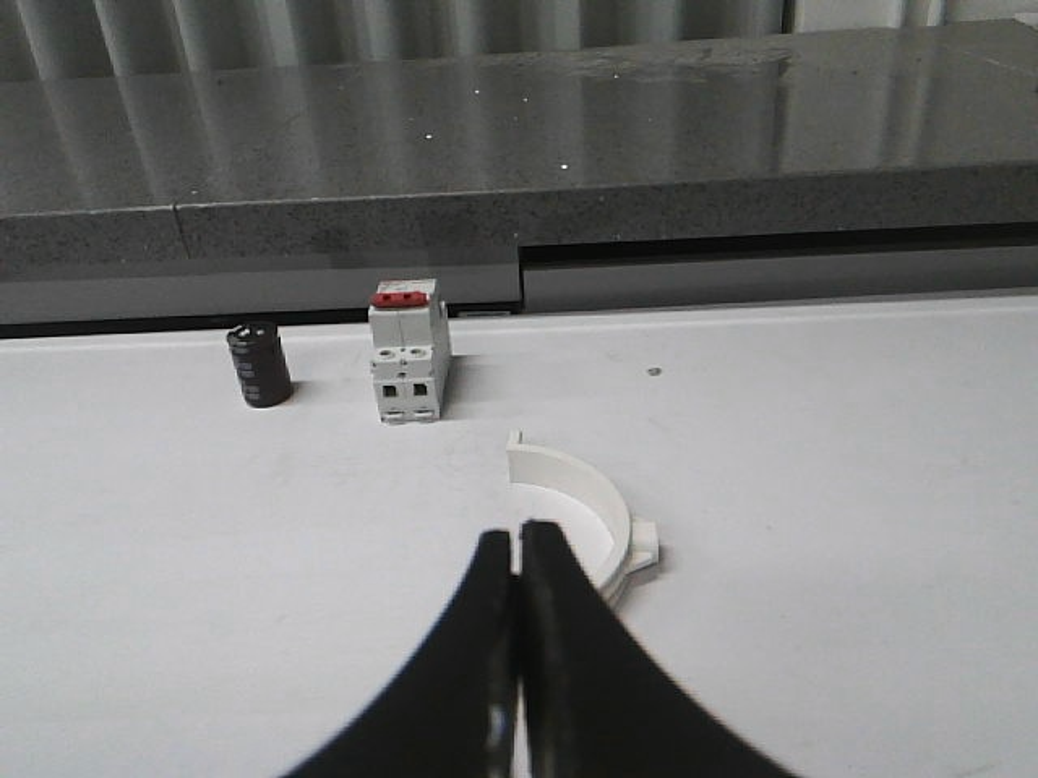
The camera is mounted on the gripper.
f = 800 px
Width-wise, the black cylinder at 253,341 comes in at 0.03 m.
